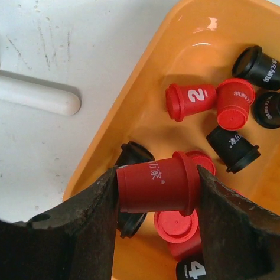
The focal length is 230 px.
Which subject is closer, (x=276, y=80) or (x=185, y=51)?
(x=276, y=80)

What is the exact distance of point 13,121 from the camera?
0.251 m

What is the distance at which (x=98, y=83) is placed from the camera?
247 mm

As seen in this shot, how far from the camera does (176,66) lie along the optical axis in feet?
0.779

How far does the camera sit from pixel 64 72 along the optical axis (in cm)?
25.1

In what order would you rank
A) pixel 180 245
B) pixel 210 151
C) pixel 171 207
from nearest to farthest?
pixel 171 207, pixel 180 245, pixel 210 151

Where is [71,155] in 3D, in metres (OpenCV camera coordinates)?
(-0.072, 0.016, 0.243)

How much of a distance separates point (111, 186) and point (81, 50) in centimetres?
19.1

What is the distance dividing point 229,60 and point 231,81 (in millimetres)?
40

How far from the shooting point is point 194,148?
23.1cm

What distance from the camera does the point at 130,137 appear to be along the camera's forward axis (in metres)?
0.234

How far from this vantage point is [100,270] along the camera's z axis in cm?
9.4

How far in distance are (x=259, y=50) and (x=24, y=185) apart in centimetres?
26.6

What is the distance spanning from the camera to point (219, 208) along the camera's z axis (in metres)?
0.090

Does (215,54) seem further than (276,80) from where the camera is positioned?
Yes

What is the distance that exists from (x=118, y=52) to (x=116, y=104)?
0.320ft

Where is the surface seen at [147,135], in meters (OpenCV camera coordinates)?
(0.007, -0.004, 0.235)

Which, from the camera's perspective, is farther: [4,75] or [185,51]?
[4,75]

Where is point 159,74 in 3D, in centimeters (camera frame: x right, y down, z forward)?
(1.9, -6.5, 22.7)

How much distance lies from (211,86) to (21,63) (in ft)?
0.674

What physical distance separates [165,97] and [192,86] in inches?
1.36

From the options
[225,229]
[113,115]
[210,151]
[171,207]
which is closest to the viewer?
[225,229]

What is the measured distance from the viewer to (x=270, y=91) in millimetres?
223
